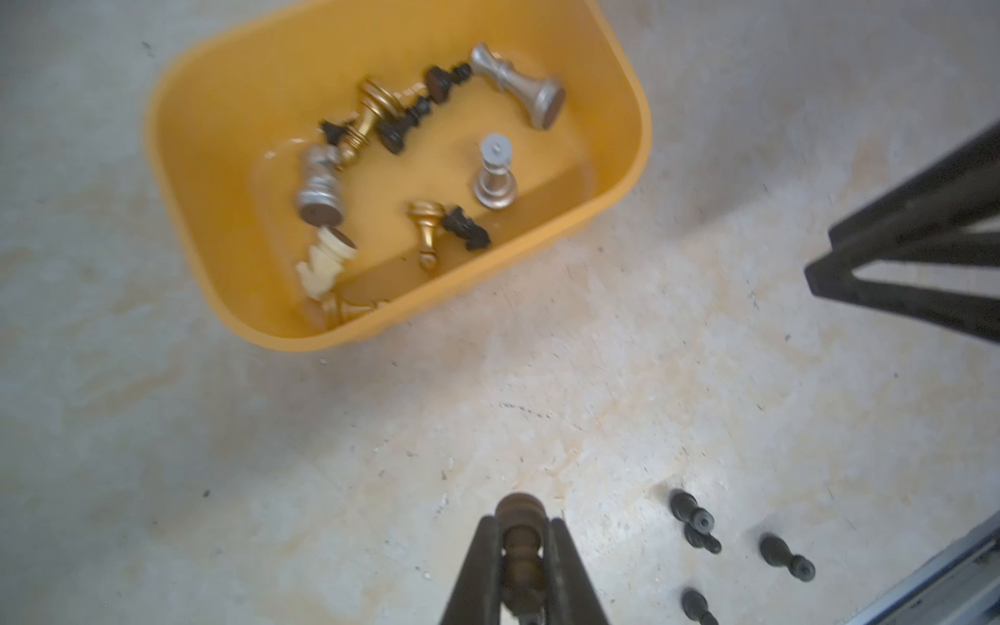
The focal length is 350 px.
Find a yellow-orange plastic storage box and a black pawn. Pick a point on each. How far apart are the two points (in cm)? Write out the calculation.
Yellow-orange plastic storage box: at (245, 96), depth ≈ 20.6 cm
Black pawn: at (439, 79), depth ≈ 23.6 cm
Gap across the image ≈ 11.3 cm
Depth gap = 23.6 - 20.6 = 3.0 cm
Straight-line distance = sqrt(gap across the image^2 + depth gap^2) = sqrt(11.3^2 + 3.0^2) = 11.7 cm
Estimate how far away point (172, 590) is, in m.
0.20
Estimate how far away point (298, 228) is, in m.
0.23
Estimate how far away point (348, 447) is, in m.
0.22
